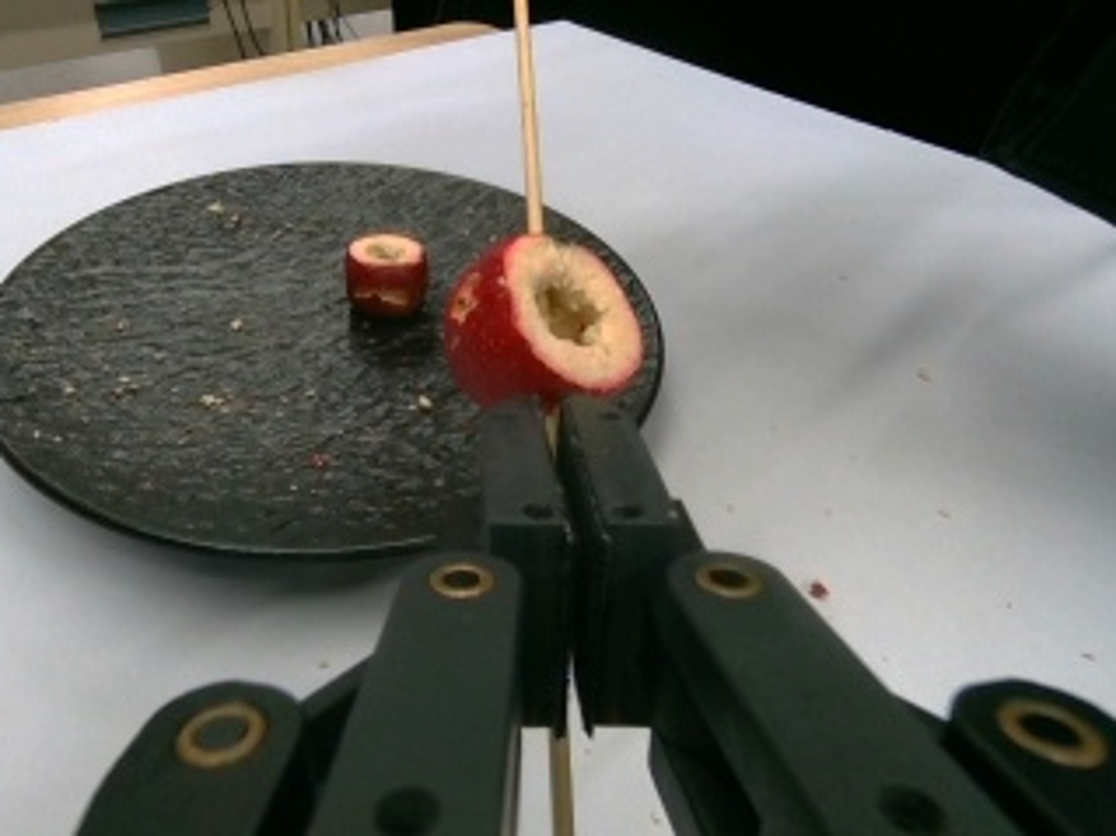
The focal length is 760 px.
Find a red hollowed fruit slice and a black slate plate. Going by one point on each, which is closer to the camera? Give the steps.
Red hollowed fruit slice: pixel (386, 267), depth ≈ 25.1 cm
Black slate plate: pixel (246, 424), depth ≈ 21.3 cm
Depths: 21.3 < 25.1
Answer: black slate plate
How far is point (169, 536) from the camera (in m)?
0.167
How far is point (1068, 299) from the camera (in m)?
0.324
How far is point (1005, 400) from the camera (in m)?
0.267
